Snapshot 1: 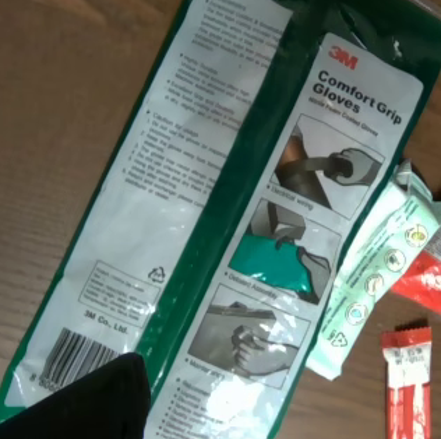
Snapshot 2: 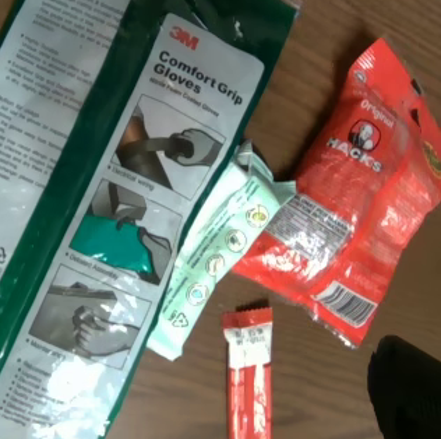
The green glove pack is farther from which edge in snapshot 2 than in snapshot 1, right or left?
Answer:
right
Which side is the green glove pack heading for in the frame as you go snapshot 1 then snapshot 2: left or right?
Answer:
left
